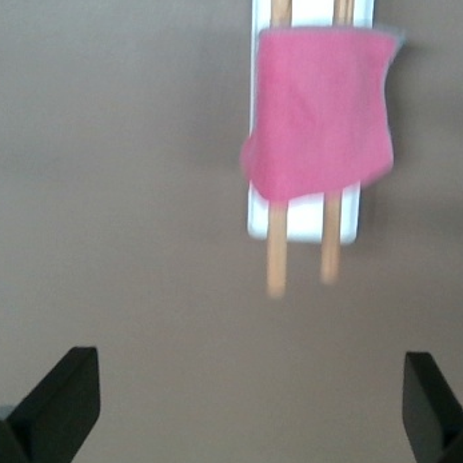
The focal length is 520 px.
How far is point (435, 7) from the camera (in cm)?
45.2
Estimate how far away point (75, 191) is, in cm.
52.2
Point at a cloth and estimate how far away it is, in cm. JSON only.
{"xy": [318, 139], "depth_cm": 36.4}
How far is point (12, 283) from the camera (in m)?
0.555
